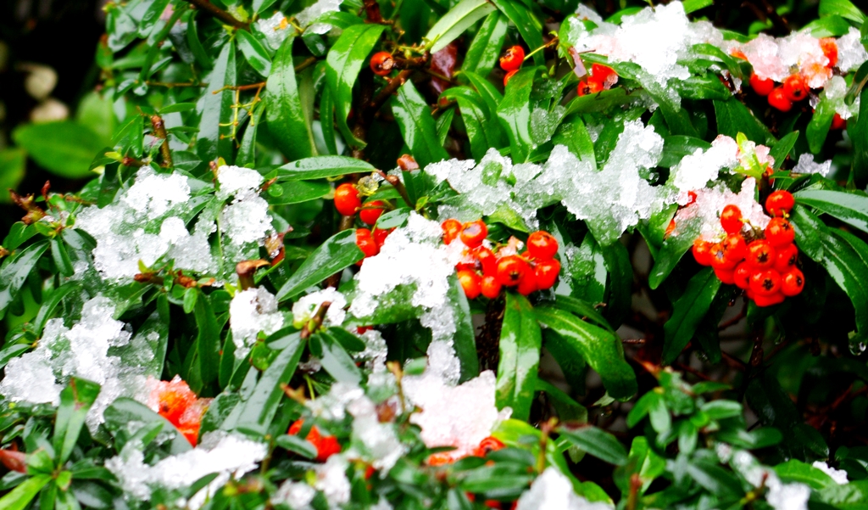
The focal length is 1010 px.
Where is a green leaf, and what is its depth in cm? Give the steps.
Location: (518, 356)
Endpoints: (516, 419), (520, 294)
Size in the image = √((520 - 516)² + (419 - 294)²) = 125 px
Actual size ≈ 3.4 cm
Depth = focal length · actual size / size in the image = 1010 · 3.4 / 125 = 27.5 cm
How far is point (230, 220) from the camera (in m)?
0.317
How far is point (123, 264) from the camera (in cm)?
31.2
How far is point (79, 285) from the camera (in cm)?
32.5
